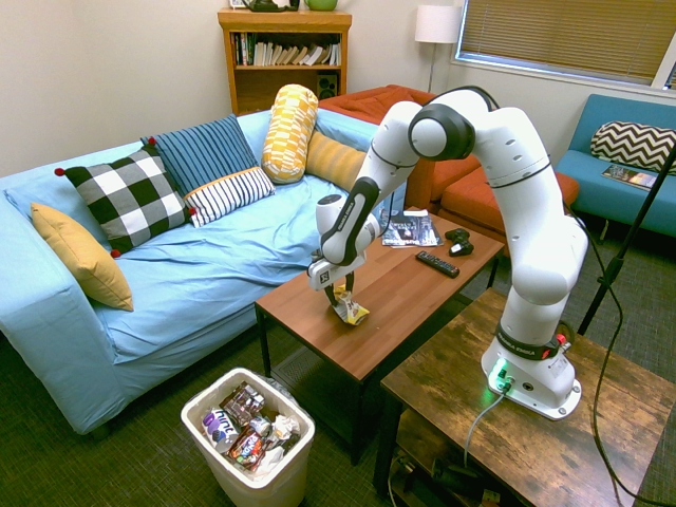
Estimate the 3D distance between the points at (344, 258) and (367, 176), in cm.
21.0
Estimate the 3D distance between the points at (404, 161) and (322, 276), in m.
0.435
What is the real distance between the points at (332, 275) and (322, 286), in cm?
4.3
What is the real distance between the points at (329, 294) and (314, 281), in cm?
9.3
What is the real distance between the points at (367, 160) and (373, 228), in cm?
20.6
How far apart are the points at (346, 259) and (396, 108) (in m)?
0.365
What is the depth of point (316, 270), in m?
1.155
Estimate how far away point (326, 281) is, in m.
1.195
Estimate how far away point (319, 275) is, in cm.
116.7
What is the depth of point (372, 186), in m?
0.909
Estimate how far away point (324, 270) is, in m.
1.175
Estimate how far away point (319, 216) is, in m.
1.105
